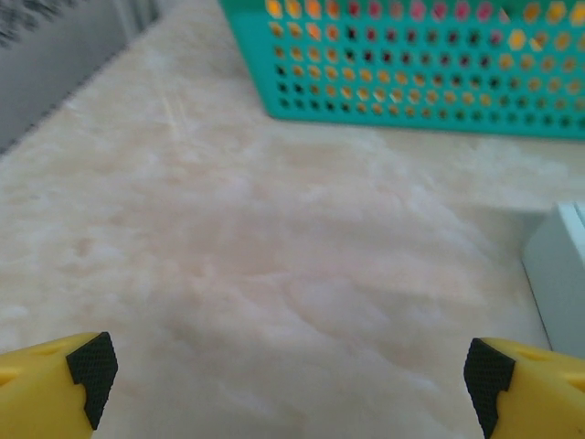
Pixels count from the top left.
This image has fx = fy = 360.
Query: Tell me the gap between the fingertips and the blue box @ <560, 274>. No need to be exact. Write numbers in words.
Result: thirteen centimetres
